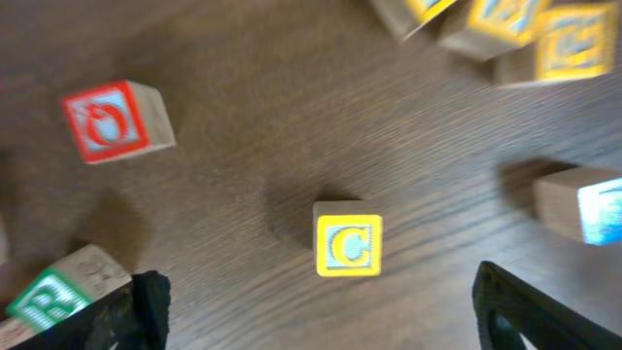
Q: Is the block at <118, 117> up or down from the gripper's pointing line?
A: Up.
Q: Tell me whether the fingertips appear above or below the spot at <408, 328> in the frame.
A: Above.
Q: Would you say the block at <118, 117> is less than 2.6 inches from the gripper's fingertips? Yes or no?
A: No.
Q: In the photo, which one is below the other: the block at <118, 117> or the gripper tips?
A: The gripper tips.
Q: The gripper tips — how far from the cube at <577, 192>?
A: About 14.5 centimetres.
